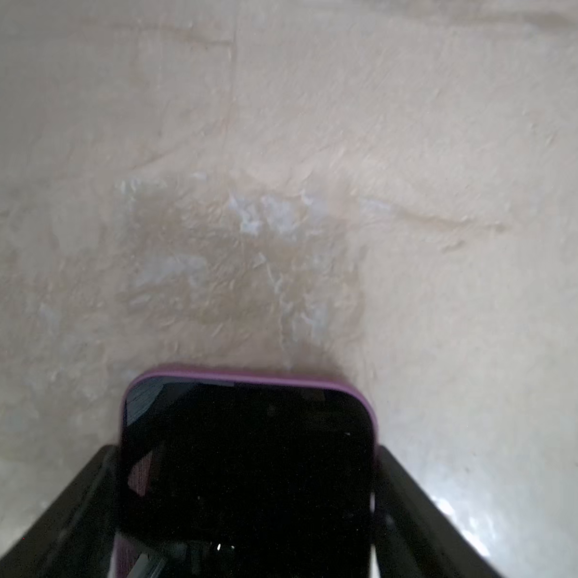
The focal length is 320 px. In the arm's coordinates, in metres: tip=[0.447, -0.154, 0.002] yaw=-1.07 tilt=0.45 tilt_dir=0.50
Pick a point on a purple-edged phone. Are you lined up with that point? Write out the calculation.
Purple-edged phone: at (246, 466)
Going straight down, the gripper lands at: (252, 462)
Error right in the image ≈ -0.001 m
Error up in the image ≈ 0.002 m
Image right, in the arm's axes = (cos(yaw), sin(yaw)) = (cos(-1.07), sin(-1.07)) = (0.480, -0.877)
Image up, in the arm's axes = (-sin(yaw), cos(yaw)) = (0.877, 0.480)
Move = error right × image right + error up × image up = -0.001 × (0.480, -0.877) + 0.002 × (0.877, 0.480) = (0.001, 0.002) m
New position = tip + move = (0.447, -0.154) + (0.001, 0.002) = (0.448, -0.152) m
Distance to move = √(0.001² + 0.002²) = 0.002 m
Lined up (within 0.02 m)? 0.002 < 0.02, so yes
